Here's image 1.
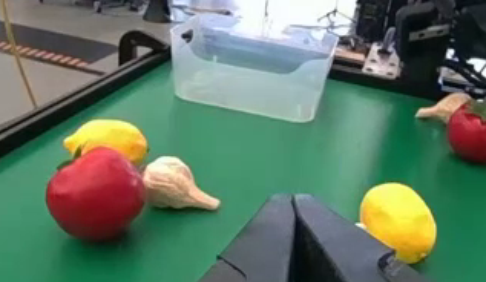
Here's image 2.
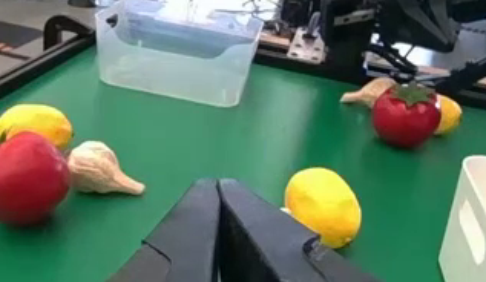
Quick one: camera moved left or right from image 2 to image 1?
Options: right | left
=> left
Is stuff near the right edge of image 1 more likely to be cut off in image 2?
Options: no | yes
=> no
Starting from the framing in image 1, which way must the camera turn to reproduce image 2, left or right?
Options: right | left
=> right
